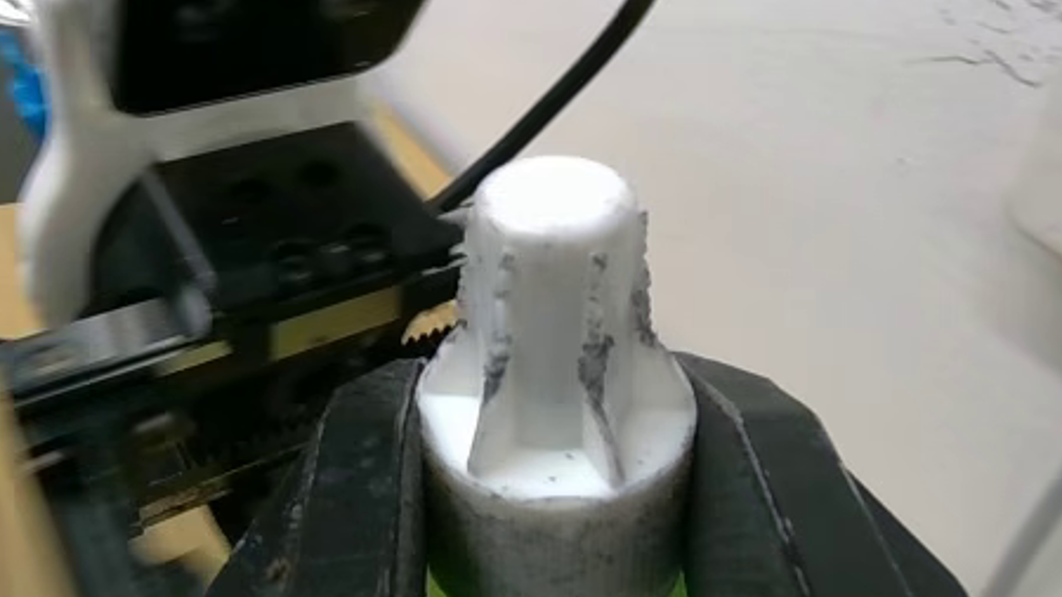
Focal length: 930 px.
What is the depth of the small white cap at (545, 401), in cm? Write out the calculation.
Real size: about 2.4 cm
Edge pixels: (418, 401), (692, 401)
Apparent size = 692 - 418 = 274 px
Depth = focal length * real size / apparent size = 930 * 2.4 / 274 = 8.1 cm
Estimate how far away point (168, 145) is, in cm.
13.6
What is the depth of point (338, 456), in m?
0.076
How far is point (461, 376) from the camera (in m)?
0.083
